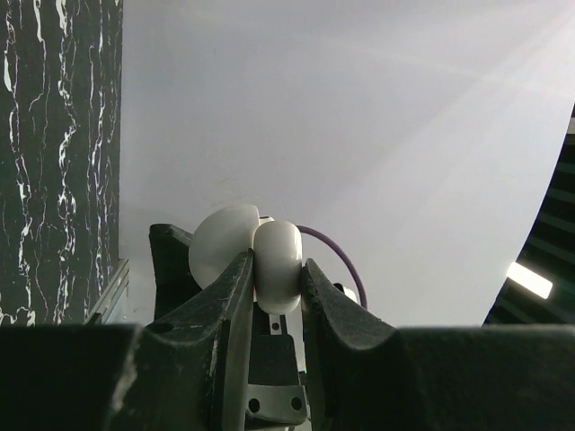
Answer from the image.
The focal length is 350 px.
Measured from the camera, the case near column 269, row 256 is 139 mm away.
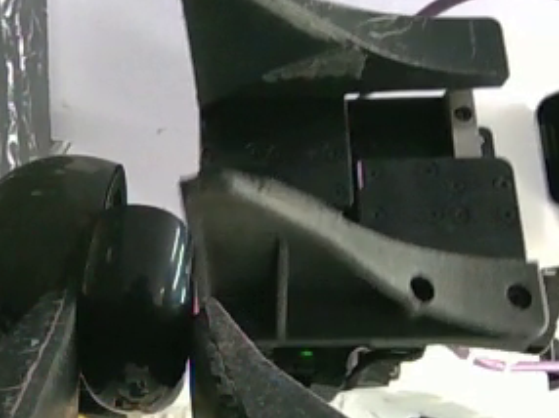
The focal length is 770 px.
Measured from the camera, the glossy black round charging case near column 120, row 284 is 125 mm away.
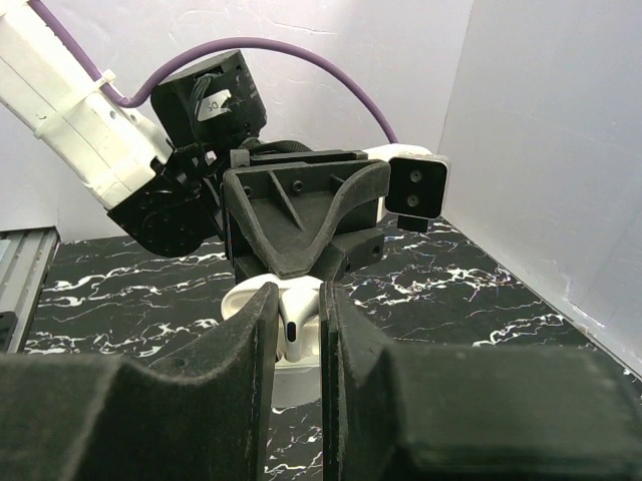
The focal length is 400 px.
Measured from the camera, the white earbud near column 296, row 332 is 141 mm away.
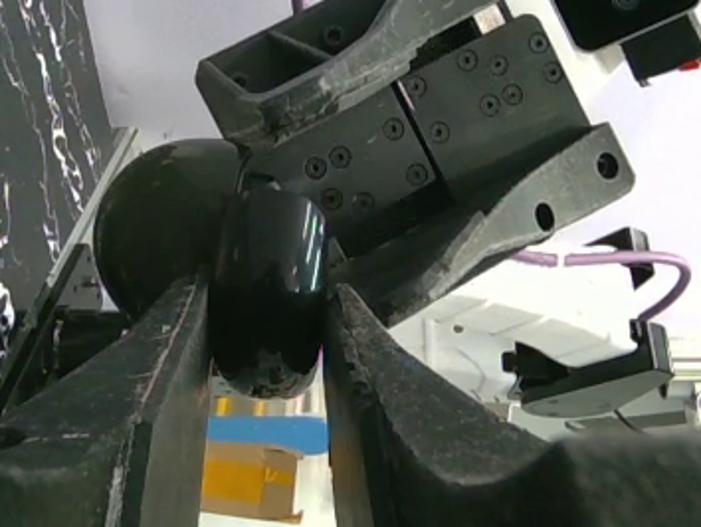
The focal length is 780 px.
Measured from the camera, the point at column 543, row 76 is 233 mm away.
